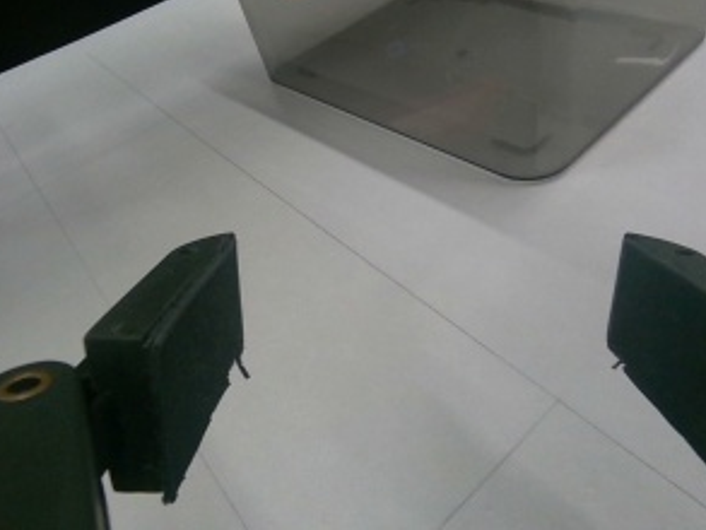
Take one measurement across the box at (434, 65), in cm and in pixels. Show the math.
Real size ≈ 23.6 cm
Edges: (266, 65), (678, 65)
Apparent size = 678 − 266 = 412 px
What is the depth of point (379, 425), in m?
0.166
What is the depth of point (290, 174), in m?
0.273
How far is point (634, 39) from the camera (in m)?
0.224
